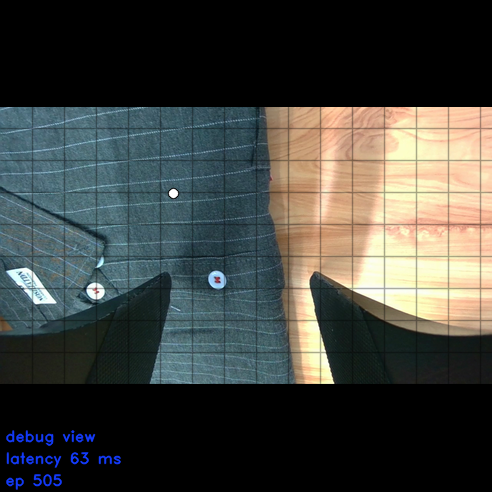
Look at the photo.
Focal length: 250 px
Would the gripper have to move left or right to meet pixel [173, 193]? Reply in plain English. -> left
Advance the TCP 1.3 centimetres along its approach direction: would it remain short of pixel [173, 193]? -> Yes.
